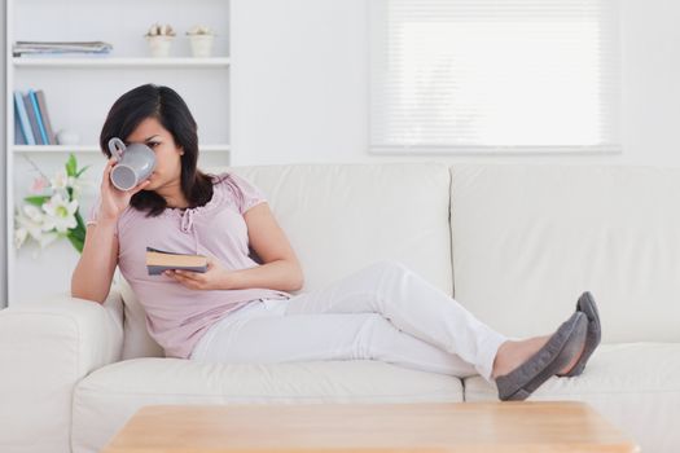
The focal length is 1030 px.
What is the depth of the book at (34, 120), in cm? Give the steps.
Edges: (26, 92), (41, 144)
Physical size ~ 23.5 cm
Size in the image = sqrt((41 - 26)**2 + (144 - 92)**2) = 54 px
Depth = focal length * physical size / size in the image = 1030 * 23.5 / 54 = 448.2 cm
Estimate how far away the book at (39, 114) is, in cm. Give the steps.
Edges: (32, 90), (45, 144)
Physical size ~ 24.4 cm
Size in the image = sqrt((45 - 32)**2 + (144 - 90)**2) = 56 px
Depth = focal length * physical size / size in the image = 1030 * 24.4 / 56 = 448.8 cm
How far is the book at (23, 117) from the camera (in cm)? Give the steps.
Edges: (16, 90), (30, 145)
Physical size ~ 24.4 cm
Size in the image = sqrt((30 - 16)**2 + (145 - 90)**2) = 57 px
Depth = focal length * physical size / size in the image = 1030 * 24.4 / 57 = 440.9 cm
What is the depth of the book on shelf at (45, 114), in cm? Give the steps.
Edges: (38, 89), (52, 144)
Physical size ~ 24.7 cm
Size in the image = sqrt((52 - 38)**2 + (144 - 89)**2) = 57 px
Depth = focal length * physical size / size in the image = 1030 * 24.7 / 57 = 446.3 cm
